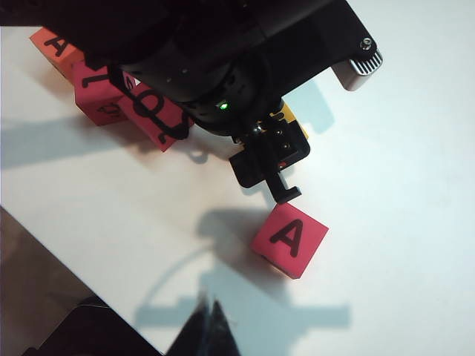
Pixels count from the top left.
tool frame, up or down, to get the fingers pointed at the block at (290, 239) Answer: down
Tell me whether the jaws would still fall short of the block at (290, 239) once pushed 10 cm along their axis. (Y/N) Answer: Y
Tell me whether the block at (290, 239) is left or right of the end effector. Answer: right
